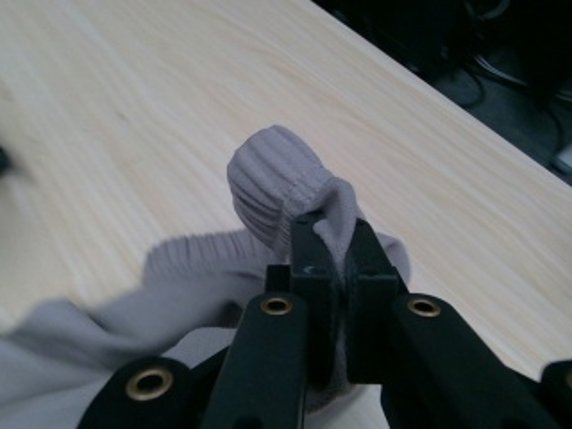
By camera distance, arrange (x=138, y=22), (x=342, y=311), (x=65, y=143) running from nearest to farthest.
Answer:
(x=342, y=311)
(x=65, y=143)
(x=138, y=22)

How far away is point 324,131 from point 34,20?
0.27 metres

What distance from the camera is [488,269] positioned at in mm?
258

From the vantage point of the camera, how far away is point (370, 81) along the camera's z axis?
14.19 inches

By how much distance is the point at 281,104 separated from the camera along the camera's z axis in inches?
12.63

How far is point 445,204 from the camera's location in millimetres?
286

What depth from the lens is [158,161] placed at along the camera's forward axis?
0.873 ft

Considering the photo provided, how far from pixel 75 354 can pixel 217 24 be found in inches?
12.48

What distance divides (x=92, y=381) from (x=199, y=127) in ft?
0.60

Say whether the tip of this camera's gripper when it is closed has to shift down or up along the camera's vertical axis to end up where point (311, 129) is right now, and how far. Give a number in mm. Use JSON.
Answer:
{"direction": "up", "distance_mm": 74}

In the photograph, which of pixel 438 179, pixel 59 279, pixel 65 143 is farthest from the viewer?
pixel 438 179

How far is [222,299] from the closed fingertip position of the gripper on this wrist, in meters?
0.12

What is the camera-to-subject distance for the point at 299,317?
0.07 metres

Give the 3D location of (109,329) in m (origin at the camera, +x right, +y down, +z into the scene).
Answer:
(-0.088, 0.058, 0.195)

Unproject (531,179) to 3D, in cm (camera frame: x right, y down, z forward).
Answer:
(20.3, -2.9, 31.8)

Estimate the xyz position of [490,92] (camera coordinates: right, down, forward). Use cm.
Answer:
(91.0, -54.5, 171.5)

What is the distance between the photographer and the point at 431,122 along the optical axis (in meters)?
0.34

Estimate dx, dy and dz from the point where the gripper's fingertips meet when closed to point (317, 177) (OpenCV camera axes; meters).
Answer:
(0.003, -0.020, 0.034)

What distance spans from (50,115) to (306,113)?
19.0 centimetres

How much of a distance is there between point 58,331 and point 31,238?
0.214 feet

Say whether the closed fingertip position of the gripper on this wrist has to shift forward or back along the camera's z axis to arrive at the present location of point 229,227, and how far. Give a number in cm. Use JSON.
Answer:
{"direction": "forward", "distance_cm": 13.2}

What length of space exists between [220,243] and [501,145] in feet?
0.86

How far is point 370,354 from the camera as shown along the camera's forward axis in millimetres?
78

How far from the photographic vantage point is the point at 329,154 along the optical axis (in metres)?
0.30

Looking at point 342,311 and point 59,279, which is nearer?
point 342,311

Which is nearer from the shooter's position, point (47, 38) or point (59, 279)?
point (59, 279)

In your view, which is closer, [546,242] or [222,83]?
[546,242]
